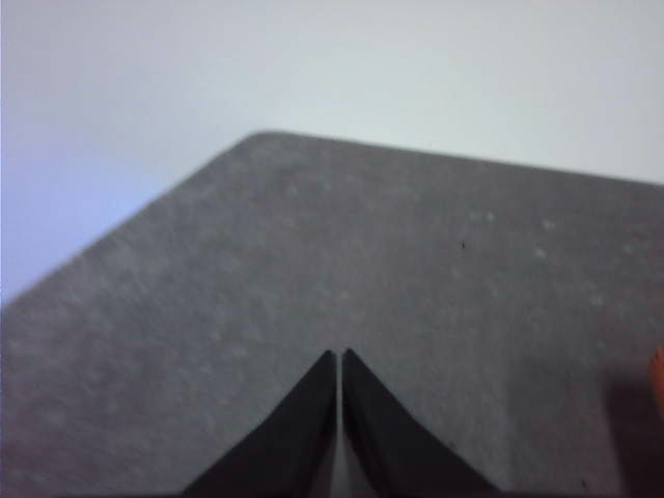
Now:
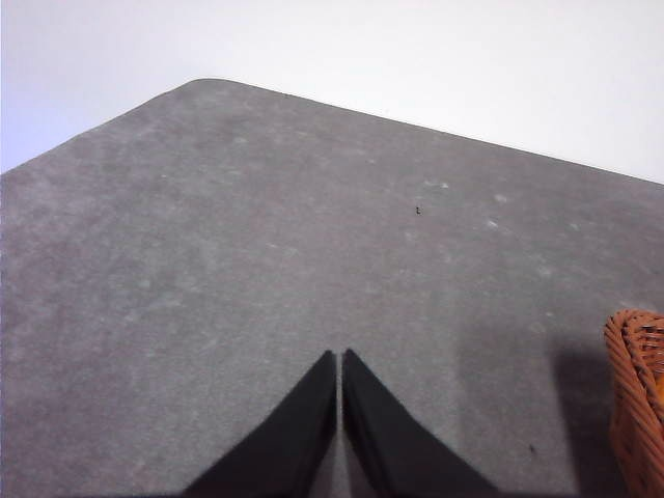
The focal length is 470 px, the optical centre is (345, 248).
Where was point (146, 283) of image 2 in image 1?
[217, 335]
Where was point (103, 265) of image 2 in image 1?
[180, 321]
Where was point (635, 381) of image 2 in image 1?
out of view
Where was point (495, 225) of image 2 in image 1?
[543, 254]
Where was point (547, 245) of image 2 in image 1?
[598, 271]
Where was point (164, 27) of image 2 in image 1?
[220, 91]
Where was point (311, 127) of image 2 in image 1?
[357, 169]
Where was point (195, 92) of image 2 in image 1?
[251, 148]
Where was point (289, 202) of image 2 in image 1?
[340, 248]
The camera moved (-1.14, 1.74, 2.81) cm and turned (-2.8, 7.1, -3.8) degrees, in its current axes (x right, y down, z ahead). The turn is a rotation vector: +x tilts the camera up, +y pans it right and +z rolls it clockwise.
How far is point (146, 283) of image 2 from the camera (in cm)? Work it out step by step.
In image 1: (217, 335)
Lens distortion: small
Corrected for the turn = (217, 335) rotated by (2.8, -7.1, 3.8) degrees = (148, 304)
Parallax in y = 304 − 283 = 21 px
Pixels from centre = 304 − 248 = 56 px
Depth = (focal length × move down − pixels from centre × move ahead) / parallax = (470 × 1.74 − 56 × 2.81) / 21 = (817.8 − 157.36) / 21 = 660.44 / 21 = 31.4 cm
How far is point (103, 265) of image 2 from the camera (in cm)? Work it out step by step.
In image 1: (180, 321)
Lens distortion: small
Corrected for the turn = (180, 321) rotated by (2.8, -7.1, 3.8) degrees = (108, 287)
Parallax in y = 287 − 265 = 22 px
Pixels from centre = 287 − 248 = 39 px
Depth = (focal length × move down − pixels from centre × move ahead) / parallax = (470 × 1.74 − 39 × 2.81) / 22 = (817.8 − 109.59) / 22 = 708.21 / 22 = 32.2 cm
